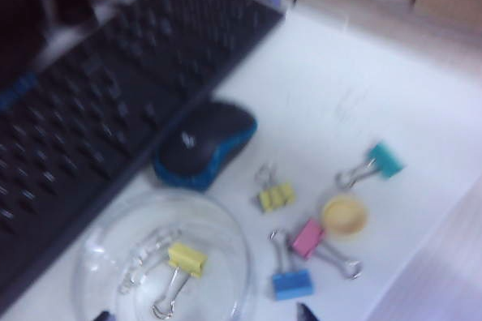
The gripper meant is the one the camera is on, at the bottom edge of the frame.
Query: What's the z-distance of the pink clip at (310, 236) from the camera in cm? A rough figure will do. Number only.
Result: 26
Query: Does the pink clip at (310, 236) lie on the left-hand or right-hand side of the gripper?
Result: right
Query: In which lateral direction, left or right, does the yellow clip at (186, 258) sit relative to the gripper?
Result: left
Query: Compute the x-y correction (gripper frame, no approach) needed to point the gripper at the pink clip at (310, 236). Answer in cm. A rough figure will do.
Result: right 6, down 9
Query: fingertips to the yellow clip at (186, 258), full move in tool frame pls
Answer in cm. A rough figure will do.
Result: left 3, down 10, forward 13
